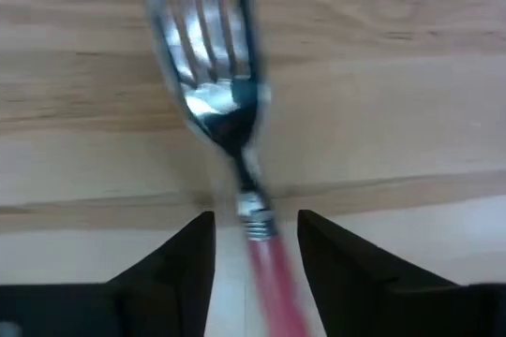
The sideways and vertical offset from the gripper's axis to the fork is 1.7 cm to the left and 6.3 cm up.
